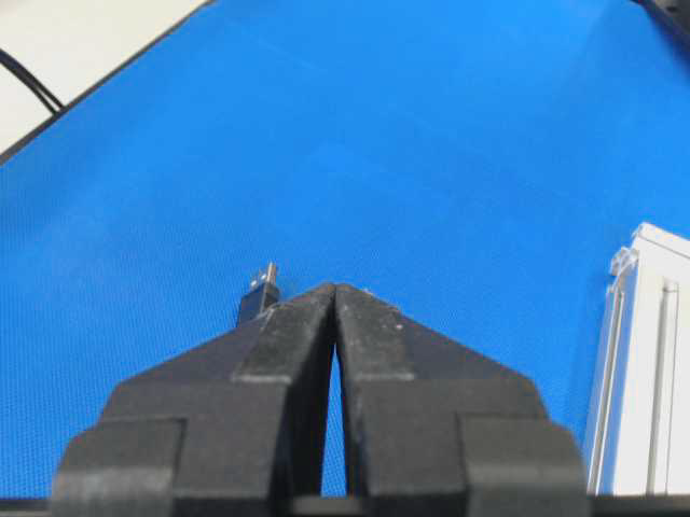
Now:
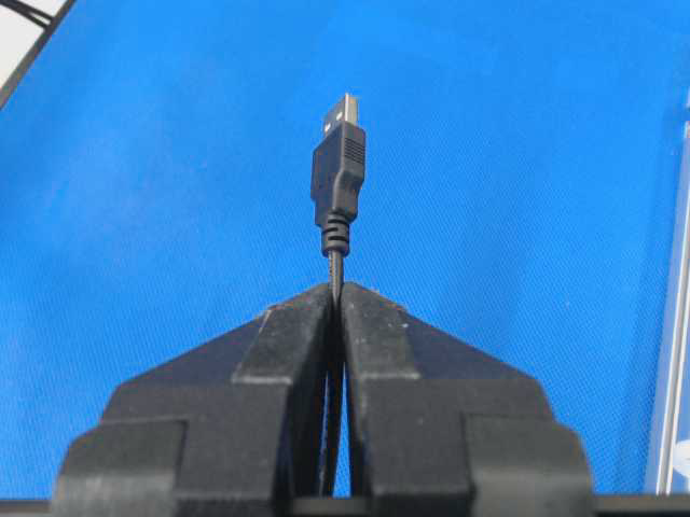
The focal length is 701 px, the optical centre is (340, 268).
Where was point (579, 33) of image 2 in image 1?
[524, 200]
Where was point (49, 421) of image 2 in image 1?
out of view
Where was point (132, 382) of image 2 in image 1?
on the gripper
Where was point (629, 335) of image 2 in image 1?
hidden
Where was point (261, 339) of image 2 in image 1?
on the gripper
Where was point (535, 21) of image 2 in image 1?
[488, 183]
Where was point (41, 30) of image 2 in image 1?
[50, 114]
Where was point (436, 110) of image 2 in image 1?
[396, 236]
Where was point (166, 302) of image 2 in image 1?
[120, 354]
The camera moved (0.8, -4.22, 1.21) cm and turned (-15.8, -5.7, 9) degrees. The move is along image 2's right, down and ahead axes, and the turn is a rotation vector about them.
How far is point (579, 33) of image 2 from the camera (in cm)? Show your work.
Same point in image 1: (524, 200)
Lens distortion: small
With the camera's turn undone = (524, 200) rotated by (15.8, 5.7, -9) degrees = (587, -49)
Disparity in y = -49 - 33 = -82 px
Pixels from centre = -49 - 268 = -317 px
Depth = (focal length * move down - pixels from centre * move ahead) / disparity = (701 * (-4.22) - (-317) * 1.21) / (-82) = (-2958.22 - (-383.57)) / (-82) = -2574.65 / (-82) = 31.4 cm
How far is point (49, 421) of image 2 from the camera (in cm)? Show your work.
Same point in image 1: out of view, so can't triangulate
Estimated depth ≈ 23.0 cm
